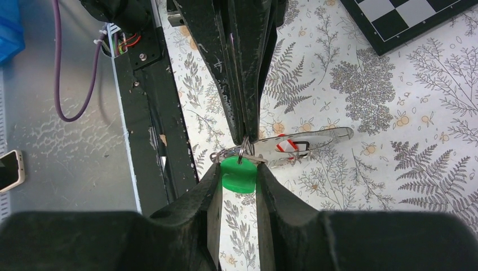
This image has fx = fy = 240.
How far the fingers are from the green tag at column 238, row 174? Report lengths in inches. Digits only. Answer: 0.4
